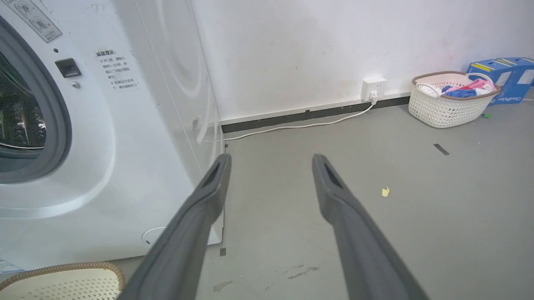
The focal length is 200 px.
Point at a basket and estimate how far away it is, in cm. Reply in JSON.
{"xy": [445, 111], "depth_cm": 75.7}
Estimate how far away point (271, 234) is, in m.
0.555
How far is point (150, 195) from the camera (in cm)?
37.1
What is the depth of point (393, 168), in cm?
68.7
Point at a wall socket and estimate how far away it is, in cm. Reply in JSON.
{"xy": [373, 83], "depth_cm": 86.4}
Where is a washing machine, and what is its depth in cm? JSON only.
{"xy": [112, 138], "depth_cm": 30.7}
